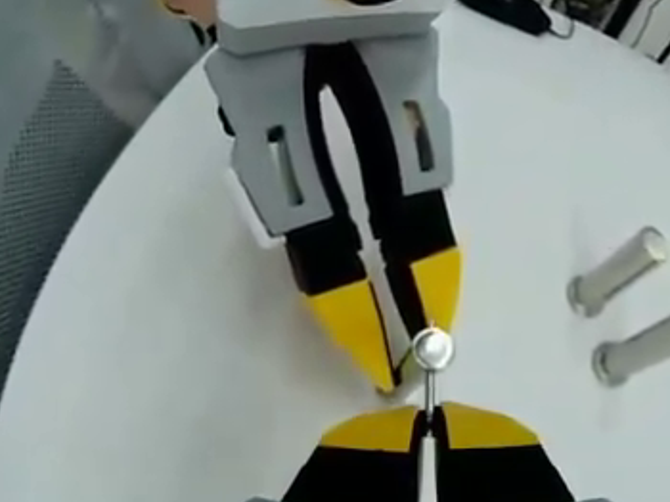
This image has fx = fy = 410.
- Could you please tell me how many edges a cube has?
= Twelve edges
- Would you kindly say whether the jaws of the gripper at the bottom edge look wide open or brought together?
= The jaws are brought together, with only a narrow gap between them.
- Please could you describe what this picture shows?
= Two robot grippers with black and yellow fingers meet over a white table with a curved edge, with silver cylindrical pieces on the right and a grey mesh surface on the left.
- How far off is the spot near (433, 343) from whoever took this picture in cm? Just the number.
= 12.0
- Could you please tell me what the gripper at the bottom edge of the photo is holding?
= It is holding a thin metal piece with a round, shiny head.
